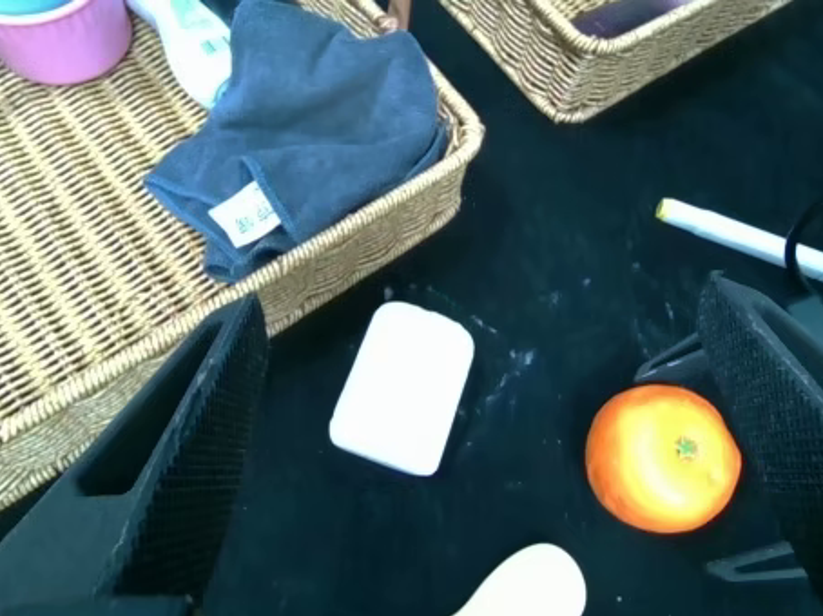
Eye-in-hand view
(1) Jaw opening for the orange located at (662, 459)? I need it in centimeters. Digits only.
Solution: 7.6
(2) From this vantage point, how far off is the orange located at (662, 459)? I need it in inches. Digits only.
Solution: 11.0
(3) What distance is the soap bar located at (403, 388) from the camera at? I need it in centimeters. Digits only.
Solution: 30.6
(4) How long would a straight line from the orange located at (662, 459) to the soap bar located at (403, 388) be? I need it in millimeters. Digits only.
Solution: 132
